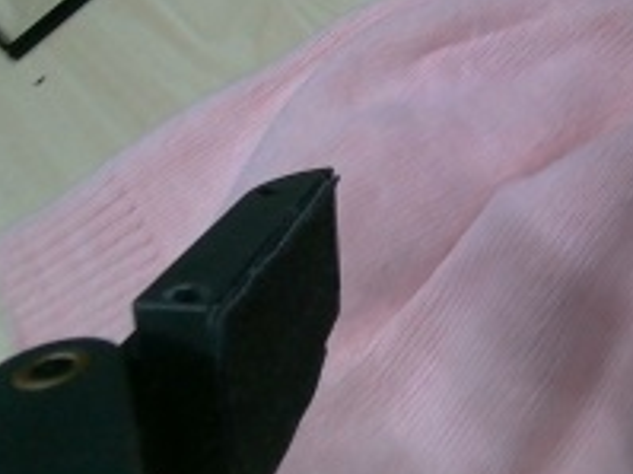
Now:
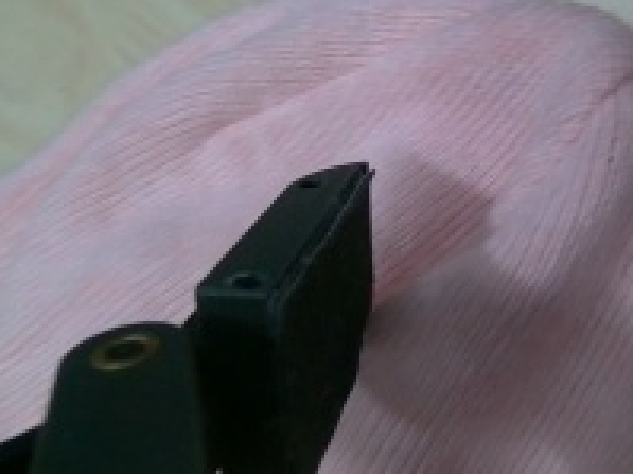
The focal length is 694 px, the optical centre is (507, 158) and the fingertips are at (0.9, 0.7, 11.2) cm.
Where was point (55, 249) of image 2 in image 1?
[315, 116]
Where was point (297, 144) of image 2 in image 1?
[493, 63]
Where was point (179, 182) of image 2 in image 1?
[406, 82]
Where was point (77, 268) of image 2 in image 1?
[335, 129]
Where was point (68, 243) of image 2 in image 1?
[325, 113]
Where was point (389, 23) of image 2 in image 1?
out of view
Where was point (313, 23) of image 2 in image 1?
out of view
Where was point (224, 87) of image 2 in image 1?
[446, 20]
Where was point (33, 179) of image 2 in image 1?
[269, 81]
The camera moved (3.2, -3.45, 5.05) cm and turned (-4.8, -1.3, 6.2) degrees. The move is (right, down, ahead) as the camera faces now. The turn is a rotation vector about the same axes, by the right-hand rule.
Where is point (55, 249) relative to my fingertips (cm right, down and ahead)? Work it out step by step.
Match in image 1: (315, 116)
Lens distortion: small
Corrected for the turn = (315, 116) rotated by (4.8, 1.3, -6.2) degrees = (324, 78)
Parallax in x = 324 - 55 = 269 px
Pixels from centre = 324 - 507 = -183 px
Depth = (focal length * move right - pixels from centre * move ahead) / parallax = (694 * 3.2 - (-183) * 5.05) / 269 = (2220.8 - (-924.15)) / 269 = 3144.95 / 269 = 11.7 cm
Right of the camera = (x - centre x) * depth / focal length = (55 - 507) * 11.7 / 694 = -7.6 cm
Down from the camera = (y - centre y) * depth / focal length = (249 - 158) * 11.7 / 694 = 1.5 cm
Offset = (right, down, depth) - fingertips = (-7.6, 1.5, 11.7) - (0.9, 0.7, 11.2) = (-8.5, 0.8, 0.5) cm
Would the fingertips close on that exact spot? no
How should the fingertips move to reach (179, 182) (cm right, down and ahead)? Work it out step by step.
Match in image 1: (406, 82)
Lens distortion: small
Corrected for the turn = (406, 82) rotated by (4.8, 1.3, -6.2) degrees = (410, 34)
Parallax in x = 410 - 179 = 231 px
Pixels from centre = 410 - 507 = -97 px
Depth = (focal length * move right - pixels from centre * move ahead) / parallax = (694 * 3.2 - (-97) * 5.05) / 231 = (2220.8 - (-489.85)) / 231 = 2710.65 / 231 = 11.7 cm
Right of the camera = (x - centre x) * depth / focal length = (179 - 507) * 11.7 / 694 = -5.5 cm
Down from the camera = (y - centre y) * depth / focal length = (182 - 158) * 11.7 / 694 = 0.4 cm
Offset = (right, down, depth) - fingertips = (-5.5, 0.4, 11.7) - (0.9, 0.7, 11.2) = (-6.4, -0.3, 0.5) cm
Would the fingertips close on that exact spot? no
